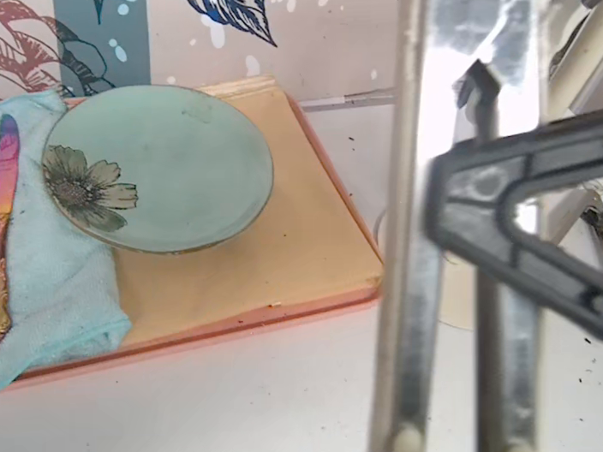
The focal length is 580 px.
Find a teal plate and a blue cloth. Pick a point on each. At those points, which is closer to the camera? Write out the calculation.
Teal plate: pixel (155, 157), depth ≈ 52.5 cm
Blue cloth: pixel (69, 322), depth ≈ 37.2 cm
Comparison: 37.2 < 52.5
Closer: blue cloth
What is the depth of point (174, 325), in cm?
42.0
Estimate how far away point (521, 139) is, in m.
0.10
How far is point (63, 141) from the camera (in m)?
0.51
